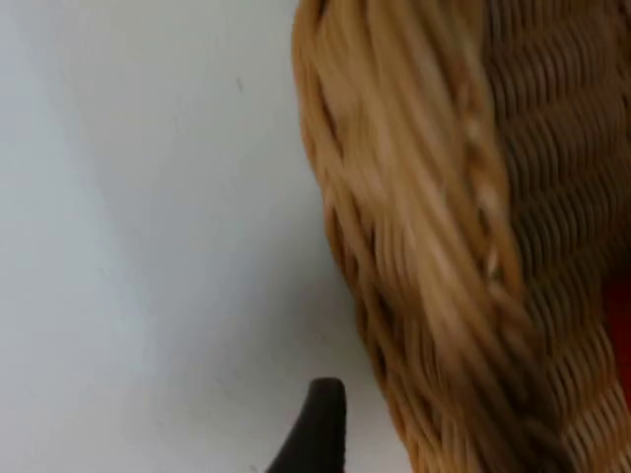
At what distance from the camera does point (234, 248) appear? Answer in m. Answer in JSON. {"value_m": 0.144}
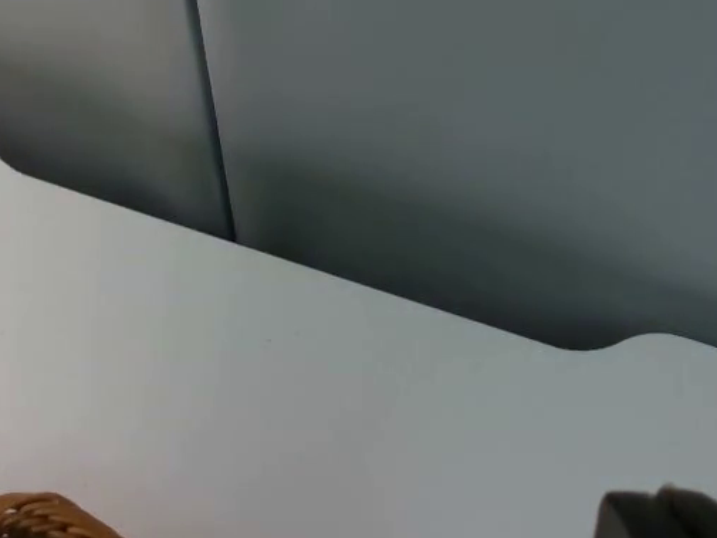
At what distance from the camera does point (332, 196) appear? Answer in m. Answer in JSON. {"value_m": 0.543}
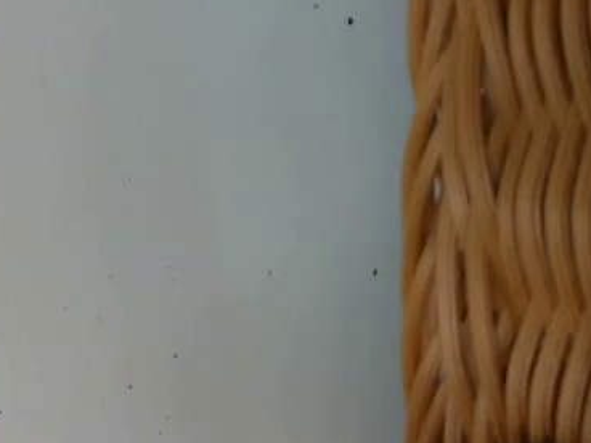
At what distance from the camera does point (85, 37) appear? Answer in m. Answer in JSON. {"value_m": 0.231}
